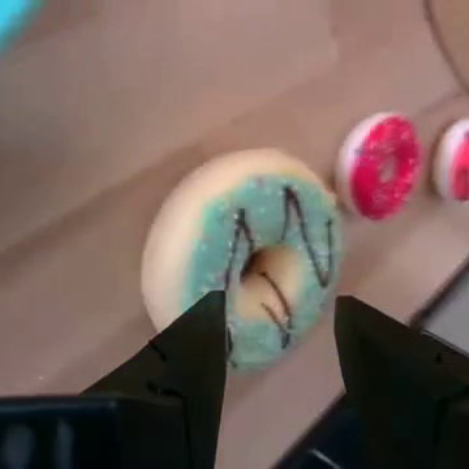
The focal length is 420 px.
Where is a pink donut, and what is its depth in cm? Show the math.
Pixel: (379, 162)
Endpoints: (364, 216), (390, 113)
Apparent span = sqrt((390 - 364)**2 + (216 - 113)**2) = 106 px
Physical span ~ 4.6 cm
Distance = focal length * physical span / apparent span = 420 * 4.6 / 106 = 18.2 cm
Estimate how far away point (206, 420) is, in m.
0.078
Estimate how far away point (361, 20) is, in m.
0.173
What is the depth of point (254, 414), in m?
0.208
